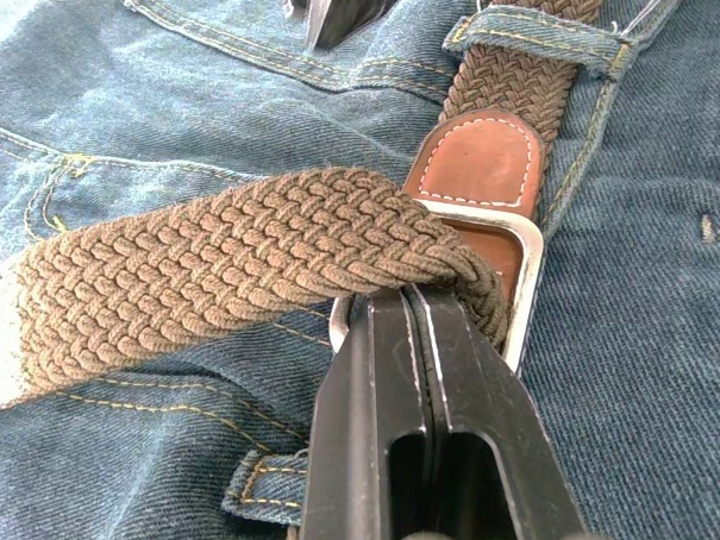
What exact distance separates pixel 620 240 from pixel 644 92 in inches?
2.07

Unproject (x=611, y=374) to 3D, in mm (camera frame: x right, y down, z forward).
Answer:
(51, 21, 94)

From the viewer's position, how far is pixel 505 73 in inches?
5.21

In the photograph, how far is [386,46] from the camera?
160 millimetres

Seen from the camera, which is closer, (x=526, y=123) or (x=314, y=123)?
(x=526, y=123)

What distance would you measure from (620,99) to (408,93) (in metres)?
0.061

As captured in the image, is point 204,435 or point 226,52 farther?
point 226,52

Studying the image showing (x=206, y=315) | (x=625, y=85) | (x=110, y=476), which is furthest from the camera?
(x=625, y=85)

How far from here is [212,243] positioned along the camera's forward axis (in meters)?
0.085

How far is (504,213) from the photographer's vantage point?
106mm

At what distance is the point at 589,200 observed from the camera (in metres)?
0.115

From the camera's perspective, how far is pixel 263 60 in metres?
0.189

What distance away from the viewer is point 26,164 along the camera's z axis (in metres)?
0.186

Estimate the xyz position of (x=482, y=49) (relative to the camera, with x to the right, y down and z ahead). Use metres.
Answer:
(0.036, -0.066, 0.137)

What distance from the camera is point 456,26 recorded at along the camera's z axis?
0.147 metres

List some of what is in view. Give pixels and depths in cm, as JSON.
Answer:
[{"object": "braided belt", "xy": [224, 267], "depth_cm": 8.2}, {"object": "buckle", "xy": [527, 278], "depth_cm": 9.7}]

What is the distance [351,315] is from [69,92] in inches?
7.61

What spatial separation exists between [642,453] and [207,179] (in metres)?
0.133
